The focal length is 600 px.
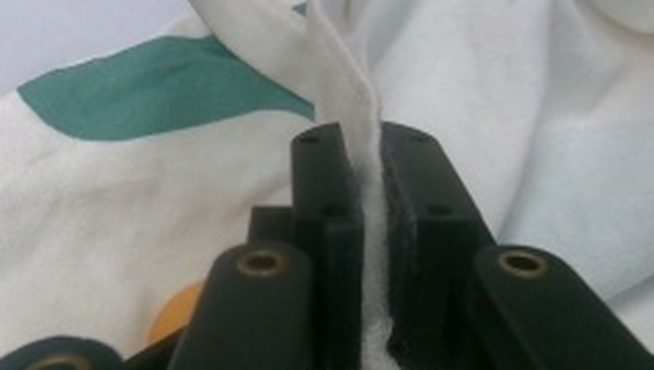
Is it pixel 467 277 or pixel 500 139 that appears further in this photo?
pixel 500 139

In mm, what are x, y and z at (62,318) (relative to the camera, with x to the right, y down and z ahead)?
(-71, 36, 157)

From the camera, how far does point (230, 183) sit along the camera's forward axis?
0.179m

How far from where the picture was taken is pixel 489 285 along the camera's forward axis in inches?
2.88

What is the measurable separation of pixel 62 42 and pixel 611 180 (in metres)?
0.220

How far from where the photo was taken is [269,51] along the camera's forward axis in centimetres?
19.7

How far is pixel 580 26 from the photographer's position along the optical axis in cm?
19.8

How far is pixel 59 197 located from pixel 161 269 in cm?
4.0

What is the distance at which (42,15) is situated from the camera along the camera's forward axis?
268 millimetres

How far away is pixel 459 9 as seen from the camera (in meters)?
0.188

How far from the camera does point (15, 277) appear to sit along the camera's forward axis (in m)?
0.164

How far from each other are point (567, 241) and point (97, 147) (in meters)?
0.142

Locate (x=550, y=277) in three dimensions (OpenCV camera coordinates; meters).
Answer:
(0.028, 0.012, 0.075)

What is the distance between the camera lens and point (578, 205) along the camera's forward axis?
169mm

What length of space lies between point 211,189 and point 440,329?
0.355ft

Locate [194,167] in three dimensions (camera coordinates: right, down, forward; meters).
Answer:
(-0.040, -0.005, 0.183)

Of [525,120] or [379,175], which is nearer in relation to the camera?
[379,175]

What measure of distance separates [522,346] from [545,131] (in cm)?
12.8

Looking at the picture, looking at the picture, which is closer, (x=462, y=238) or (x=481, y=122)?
(x=462, y=238)

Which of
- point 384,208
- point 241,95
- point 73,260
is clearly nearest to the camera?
point 384,208

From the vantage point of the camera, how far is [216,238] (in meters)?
0.172

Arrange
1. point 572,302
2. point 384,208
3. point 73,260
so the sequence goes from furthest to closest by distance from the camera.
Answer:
1. point 73,260
2. point 384,208
3. point 572,302
